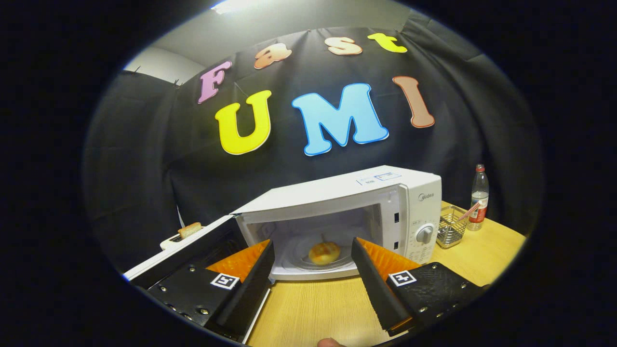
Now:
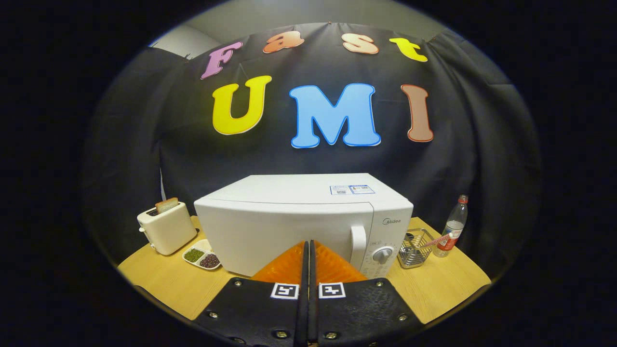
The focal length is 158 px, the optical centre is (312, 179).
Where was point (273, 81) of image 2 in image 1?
[273, 94]
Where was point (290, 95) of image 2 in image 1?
[293, 105]
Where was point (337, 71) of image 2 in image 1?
[331, 75]
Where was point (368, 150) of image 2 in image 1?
[379, 145]
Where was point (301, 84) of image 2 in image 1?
[300, 93]
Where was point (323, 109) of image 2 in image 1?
[327, 114]
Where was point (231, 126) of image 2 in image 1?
[242, 146]
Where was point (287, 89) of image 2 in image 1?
[289, 100]
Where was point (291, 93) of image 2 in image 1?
[293, 104]
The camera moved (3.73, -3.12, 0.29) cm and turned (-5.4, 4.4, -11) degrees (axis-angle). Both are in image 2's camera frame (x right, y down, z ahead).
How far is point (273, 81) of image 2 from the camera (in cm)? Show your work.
Match in image 1: (273, 94)
Lens distortion: too large to triangulate
Estimated depth ≈ 55.0 cm
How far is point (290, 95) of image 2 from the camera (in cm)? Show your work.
Match in image 1: (293, 105)
Lens distortion: too large to triangulate
Estimated depth ≈ 55.8 cm
